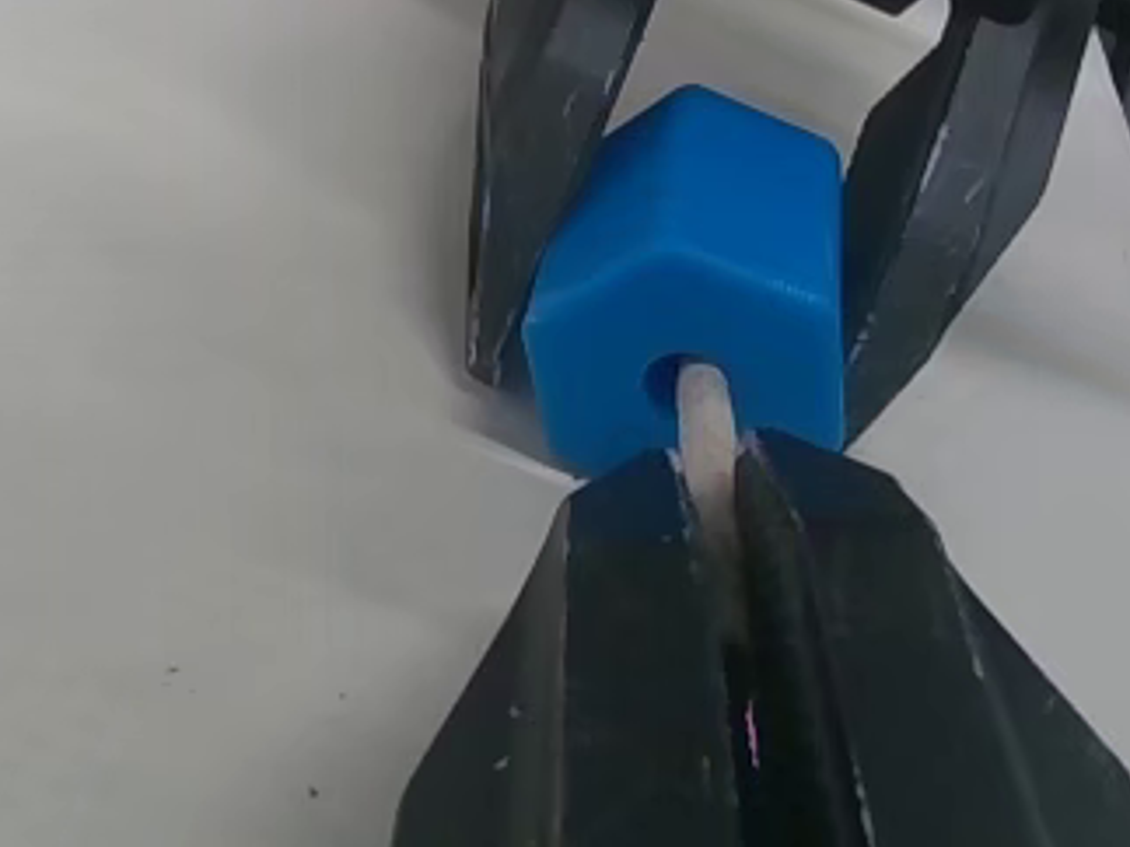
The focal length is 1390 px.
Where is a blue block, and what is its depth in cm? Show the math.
Location: (697, 250)
Edges: (536, 281), (836, 277)
Span in pixels = √((836 - 536)² + (281 - 277)²) = 300 px
True span ≈ 2.8 cm
Distance from the camera = focal length · true span / span in pixels = 1390 · 2.8 / 300 = 13.0 cm
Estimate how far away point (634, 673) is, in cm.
6.7
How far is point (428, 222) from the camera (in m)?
0.16
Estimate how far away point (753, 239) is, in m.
0.13
